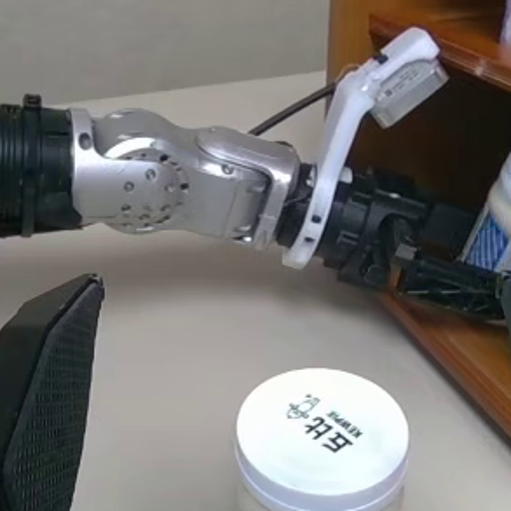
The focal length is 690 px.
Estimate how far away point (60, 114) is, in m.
0.316
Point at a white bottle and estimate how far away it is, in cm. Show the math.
Location: (321, 440)
Opposite edges: (241, 484), (401, 484)
Apparent size = 401 - 241 = 160 px
True size: about 4.7 cm
Depth = focal length * true size / apparent size = 690 * 4.7 / 160 = 20.3 cm
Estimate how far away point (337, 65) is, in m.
0.381
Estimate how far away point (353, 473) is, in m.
0.196
